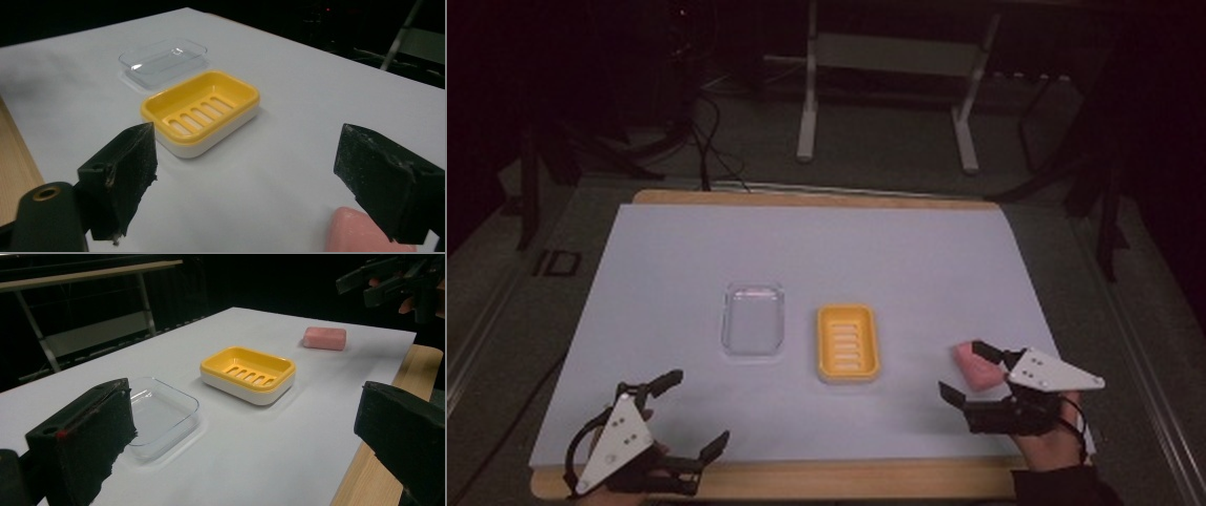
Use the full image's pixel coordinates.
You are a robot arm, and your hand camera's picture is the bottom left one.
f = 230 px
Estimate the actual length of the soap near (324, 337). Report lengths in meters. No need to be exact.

About 0.08 m

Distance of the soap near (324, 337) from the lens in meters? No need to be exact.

About 0.44 m

